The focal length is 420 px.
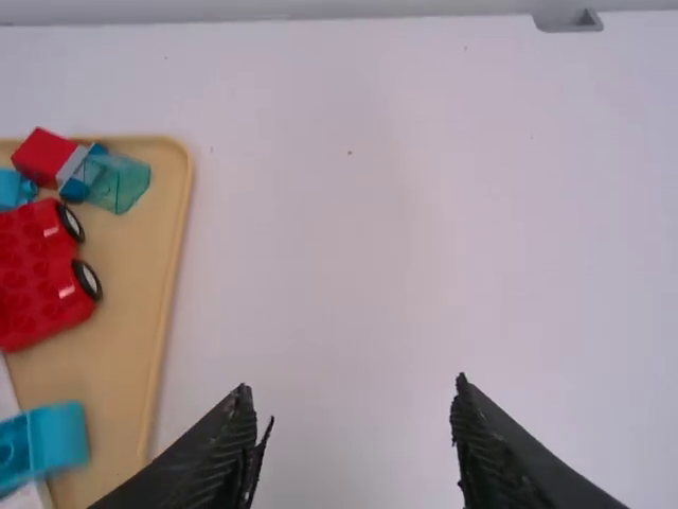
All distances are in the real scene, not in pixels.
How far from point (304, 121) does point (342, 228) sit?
111 millimetres

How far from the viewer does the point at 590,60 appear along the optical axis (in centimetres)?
38.8

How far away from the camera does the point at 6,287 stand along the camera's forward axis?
0.786 feet

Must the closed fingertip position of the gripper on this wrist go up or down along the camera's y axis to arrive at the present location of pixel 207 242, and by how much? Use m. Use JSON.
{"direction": "up", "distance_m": 0.046}

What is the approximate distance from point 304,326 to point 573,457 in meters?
0.170

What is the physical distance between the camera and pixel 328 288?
27.3cm

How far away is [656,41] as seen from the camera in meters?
0.402

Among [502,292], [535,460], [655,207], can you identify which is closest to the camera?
[535,460]

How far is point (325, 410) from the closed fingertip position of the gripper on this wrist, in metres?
0.152

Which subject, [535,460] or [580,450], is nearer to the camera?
[535,460]

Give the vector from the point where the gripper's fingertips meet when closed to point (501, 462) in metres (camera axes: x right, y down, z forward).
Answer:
(0.024, -0.002, -0.030)

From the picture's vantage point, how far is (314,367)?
24.9cm

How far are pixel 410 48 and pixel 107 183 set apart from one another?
29.3cm

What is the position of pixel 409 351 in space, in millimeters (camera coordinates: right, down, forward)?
(37, 57, 253)

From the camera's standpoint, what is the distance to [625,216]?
0.302 metres

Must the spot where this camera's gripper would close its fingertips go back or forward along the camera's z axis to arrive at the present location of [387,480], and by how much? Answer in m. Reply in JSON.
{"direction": "forward", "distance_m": 0.125}

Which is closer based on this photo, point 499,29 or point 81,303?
point 81,303

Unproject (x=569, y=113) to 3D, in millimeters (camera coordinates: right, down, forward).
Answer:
(191, -124, 353)

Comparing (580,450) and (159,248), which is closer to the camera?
(580,450)

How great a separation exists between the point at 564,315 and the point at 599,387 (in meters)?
0.047

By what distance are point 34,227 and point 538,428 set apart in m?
0.329

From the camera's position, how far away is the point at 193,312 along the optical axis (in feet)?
0.867

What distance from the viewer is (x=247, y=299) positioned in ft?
0.883

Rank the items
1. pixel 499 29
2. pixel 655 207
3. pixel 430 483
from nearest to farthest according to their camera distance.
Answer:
pixel 430 483 < pixel 655 207 < pixel 499 29

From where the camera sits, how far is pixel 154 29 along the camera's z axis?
405 millimetres

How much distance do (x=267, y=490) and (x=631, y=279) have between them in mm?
266

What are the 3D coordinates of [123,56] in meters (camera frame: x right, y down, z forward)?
(-0.211, -0.190, 0.385)
